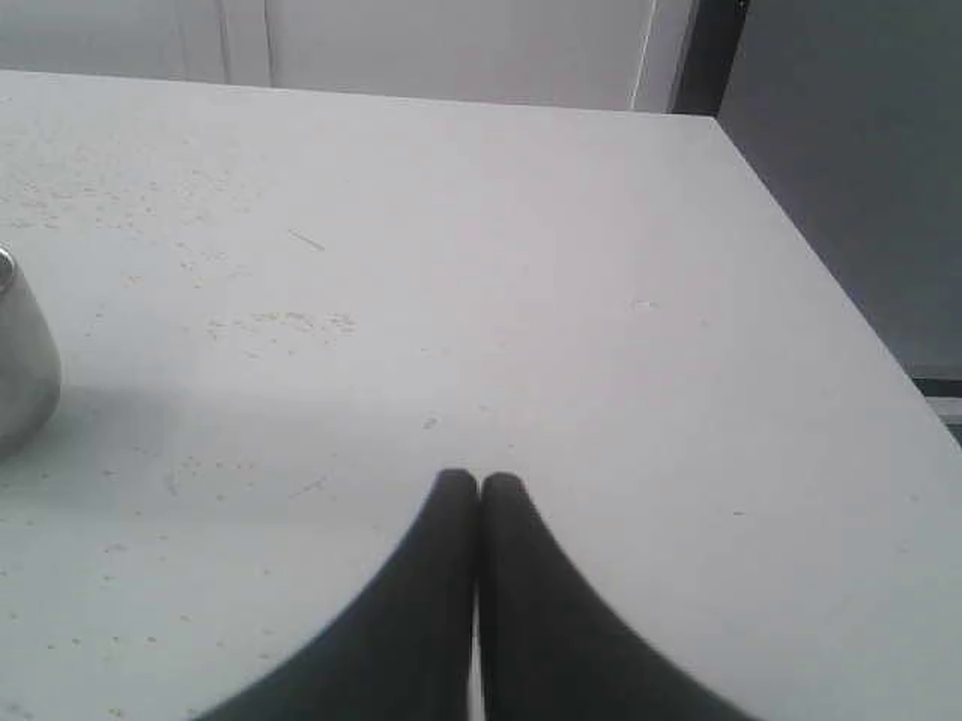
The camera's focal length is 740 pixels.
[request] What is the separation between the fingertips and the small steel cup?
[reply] The small steel cup is located 0.26 meters from the end effector's fingertips.
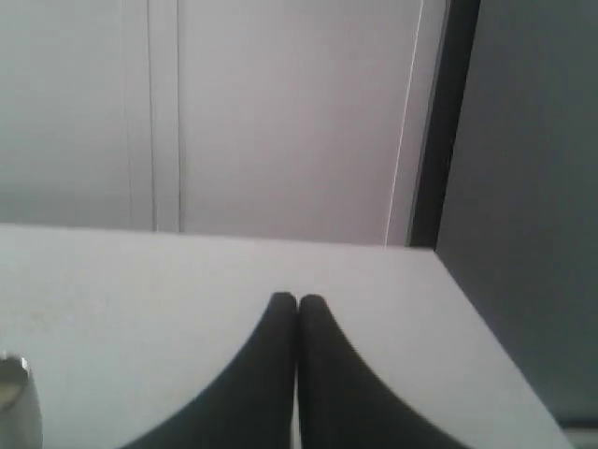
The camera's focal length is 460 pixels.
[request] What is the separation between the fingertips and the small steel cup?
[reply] The small steel cup is located 0.31 meters from the end effector's fingertips.
